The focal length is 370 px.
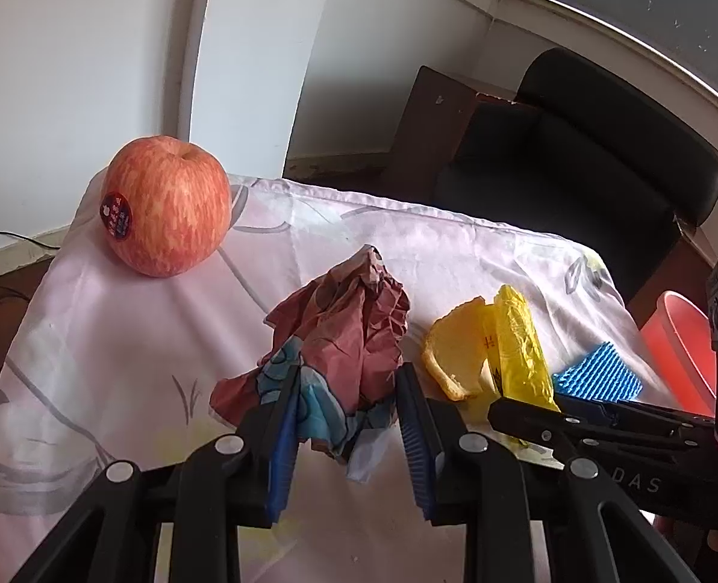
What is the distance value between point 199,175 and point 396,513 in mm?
196

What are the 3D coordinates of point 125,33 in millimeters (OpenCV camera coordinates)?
(-482, -531, 512)

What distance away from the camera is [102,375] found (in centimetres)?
14.6

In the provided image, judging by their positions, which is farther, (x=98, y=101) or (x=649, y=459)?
(x=98, y=101)

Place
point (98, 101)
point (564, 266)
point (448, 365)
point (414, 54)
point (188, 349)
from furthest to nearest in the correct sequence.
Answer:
point (414, 54), point (98, 101), point (564, 266), point (448, 365), point (188, 349)

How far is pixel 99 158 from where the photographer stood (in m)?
0.675

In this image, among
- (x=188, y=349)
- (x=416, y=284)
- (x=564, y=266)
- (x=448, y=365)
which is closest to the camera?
(x=188, y=349)

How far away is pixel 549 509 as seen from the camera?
2.52 inches

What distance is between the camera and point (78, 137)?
601 millimetres

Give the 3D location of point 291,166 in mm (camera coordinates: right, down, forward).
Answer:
(-236, -439, 1240)

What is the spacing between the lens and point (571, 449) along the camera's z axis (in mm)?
124

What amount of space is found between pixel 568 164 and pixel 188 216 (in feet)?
3.911

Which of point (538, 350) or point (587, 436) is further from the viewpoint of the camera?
point (538, 350)

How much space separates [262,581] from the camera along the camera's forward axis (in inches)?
4.29

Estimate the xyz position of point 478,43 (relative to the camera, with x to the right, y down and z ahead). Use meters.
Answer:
(0.544, -1.109, 1.330)

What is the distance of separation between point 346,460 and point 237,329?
0.355 feet

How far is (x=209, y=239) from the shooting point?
198 millimetres

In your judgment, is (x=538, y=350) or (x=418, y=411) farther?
(x=538, y=350)

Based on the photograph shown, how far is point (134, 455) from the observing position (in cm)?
12.8

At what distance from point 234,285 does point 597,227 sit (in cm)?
107.6

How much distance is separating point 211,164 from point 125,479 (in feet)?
0.567

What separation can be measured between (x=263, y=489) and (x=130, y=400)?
114mm

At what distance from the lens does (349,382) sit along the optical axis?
11.6 cm
